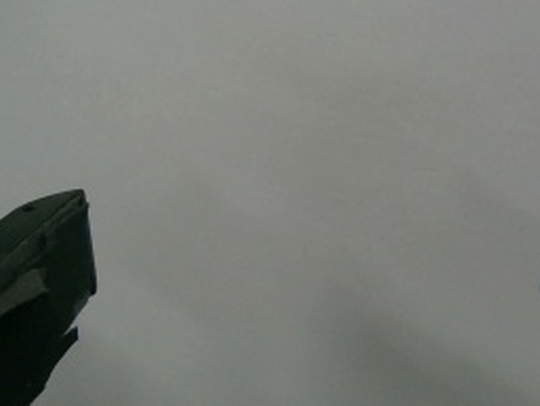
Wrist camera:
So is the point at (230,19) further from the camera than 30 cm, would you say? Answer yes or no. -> no
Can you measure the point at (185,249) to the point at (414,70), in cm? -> approximately 12 cm
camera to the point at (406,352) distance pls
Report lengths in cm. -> approximately 15 cm
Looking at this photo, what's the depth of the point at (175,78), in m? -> approximately 0.21 m
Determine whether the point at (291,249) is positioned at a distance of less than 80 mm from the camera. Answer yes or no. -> no
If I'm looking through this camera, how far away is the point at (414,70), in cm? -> approximately 19 cm
